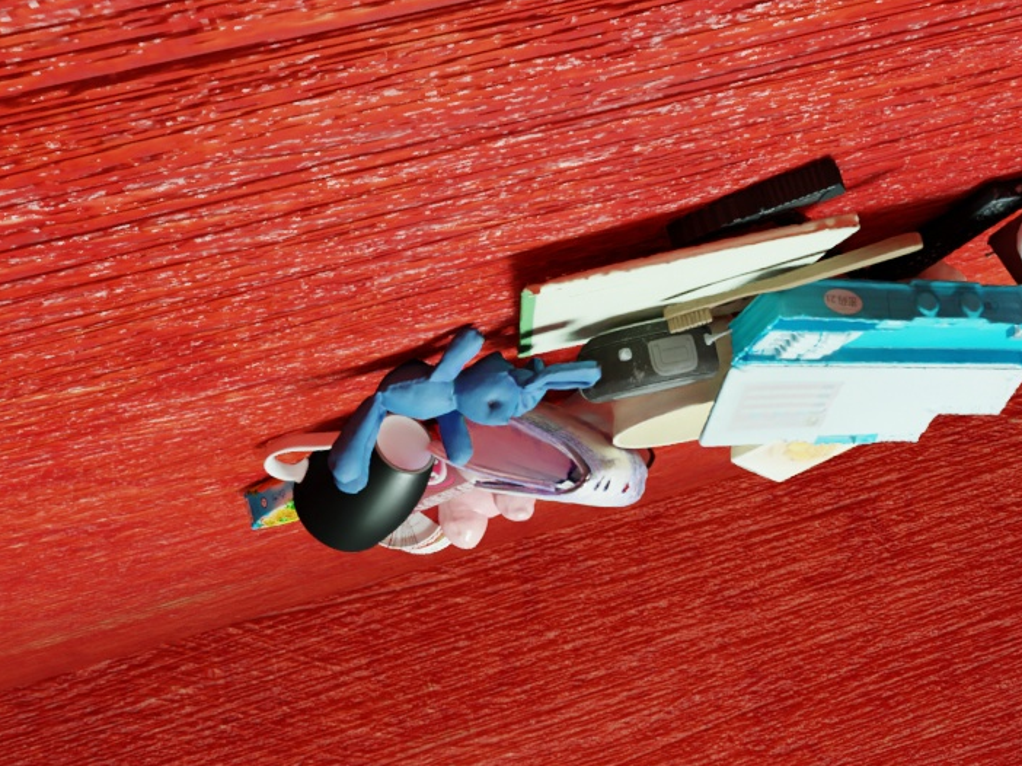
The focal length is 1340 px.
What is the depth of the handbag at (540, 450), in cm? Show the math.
Edges: (473, 440), (647, 469)
Physical size ≈ 13.2 cm
Size in the image = sqrt((647 - 473)^2 + (469 - 440)^2) = 176 px
Depth = focal length * physical size / size in the image = 1340 * 13.2 / 176 = 100.5 cm
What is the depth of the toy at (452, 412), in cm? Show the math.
Edges: (334, 482), (600, 371)
Physical size ≈ 18.1 cm
Size in the image = sqrt((600 - 334)^2 + (482 - 371)^2) = 288 px
Depth = focal length * physical size / size in the image = 1340 * 18.1 / 288 = 84.2 cm
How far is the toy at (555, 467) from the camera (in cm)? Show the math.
Edges: (439, 514), (646, 458)
Physical size ≈ 18.5 cm
Size in the image = sqrt((646 - 439)^2 + (514 - 458)^2) = 214 px
Depth = focal length * physical size / size in the image = 1340 * 18.5 / 214 = 115.8 cm
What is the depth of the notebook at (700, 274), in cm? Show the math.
Edges: (519, 317), (854, 233)
Physical size ≈ 20.9 cm
Size in the image = sqrt((854 - 519)^2 + (317 - 233)^2) = 345 px
Depth = focal length * physical size / size in the image = 1340 * 20.9 / 345 = 81.2 cm
